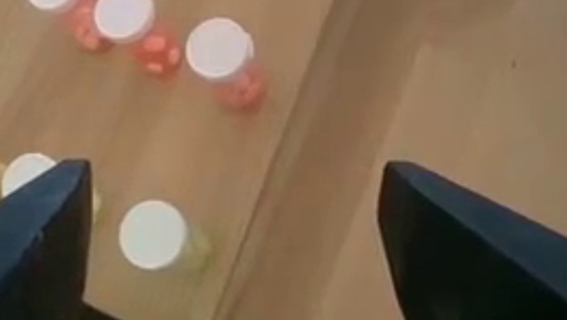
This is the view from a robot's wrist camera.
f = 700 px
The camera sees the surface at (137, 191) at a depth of 34.5 cm.
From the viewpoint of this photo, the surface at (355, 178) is 48.4 cm away.
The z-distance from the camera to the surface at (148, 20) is 30.3 cm.
